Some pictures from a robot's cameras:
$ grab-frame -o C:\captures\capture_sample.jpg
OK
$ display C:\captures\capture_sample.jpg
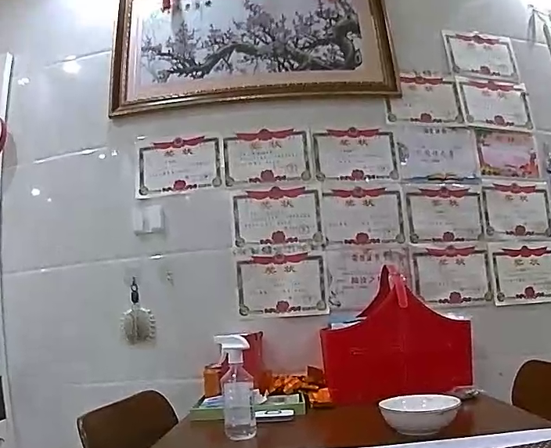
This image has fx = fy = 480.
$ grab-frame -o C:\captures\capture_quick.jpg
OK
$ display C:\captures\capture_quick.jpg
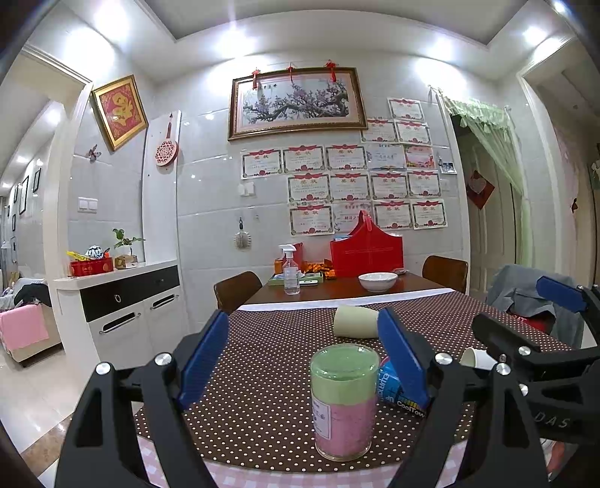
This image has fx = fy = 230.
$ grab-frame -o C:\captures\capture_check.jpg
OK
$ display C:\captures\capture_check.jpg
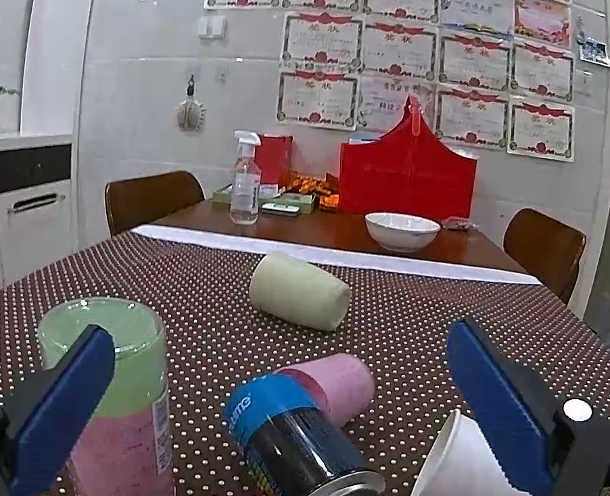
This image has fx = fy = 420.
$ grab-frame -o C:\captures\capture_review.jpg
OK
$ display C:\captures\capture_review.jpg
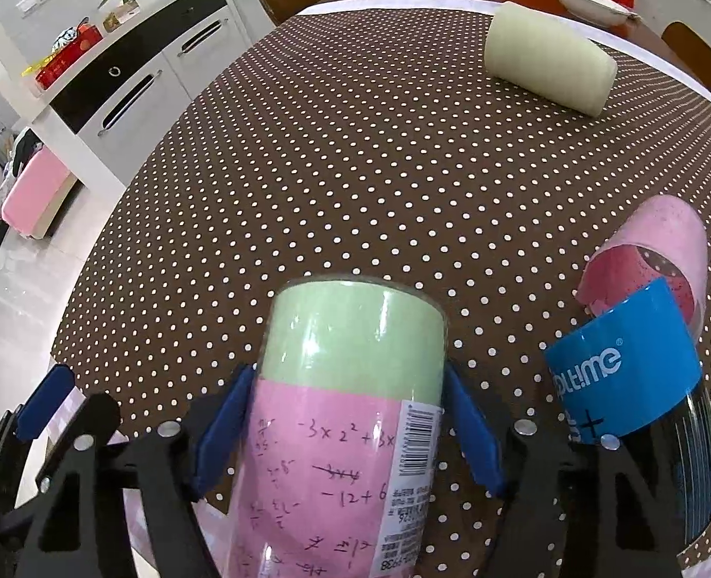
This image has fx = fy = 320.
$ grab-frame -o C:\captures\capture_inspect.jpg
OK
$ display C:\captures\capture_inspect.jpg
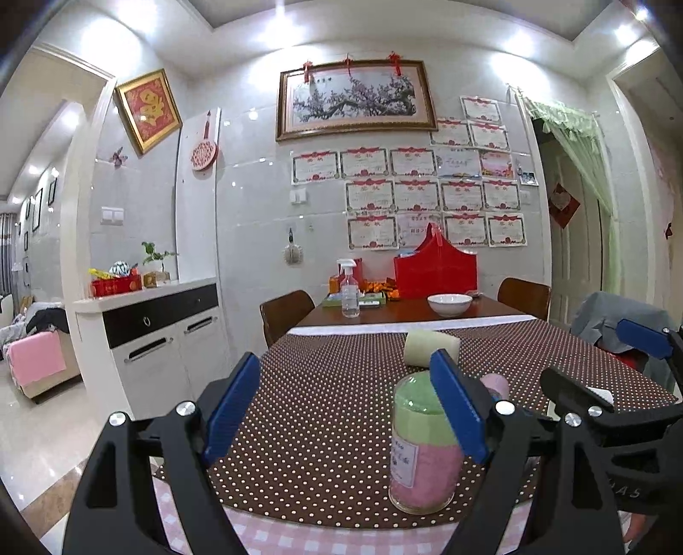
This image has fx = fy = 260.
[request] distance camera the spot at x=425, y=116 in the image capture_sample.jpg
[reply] 156 centimeters.
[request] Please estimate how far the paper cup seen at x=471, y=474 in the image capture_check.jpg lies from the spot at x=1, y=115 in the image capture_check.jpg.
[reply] 192 centimeters.
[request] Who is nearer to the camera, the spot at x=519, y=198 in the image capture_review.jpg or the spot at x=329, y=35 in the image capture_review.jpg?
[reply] The spot at x=519, y=198 in the image capture_review.jpg.
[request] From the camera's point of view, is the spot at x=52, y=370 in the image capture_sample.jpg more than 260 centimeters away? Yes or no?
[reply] No.
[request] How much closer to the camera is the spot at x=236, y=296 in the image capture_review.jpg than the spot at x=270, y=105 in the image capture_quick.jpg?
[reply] 122 centimeters.
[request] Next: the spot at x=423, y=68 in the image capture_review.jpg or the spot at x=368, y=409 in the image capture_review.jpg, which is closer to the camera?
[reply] The spot at x=368, y=409 in the image capture_review.jpg.
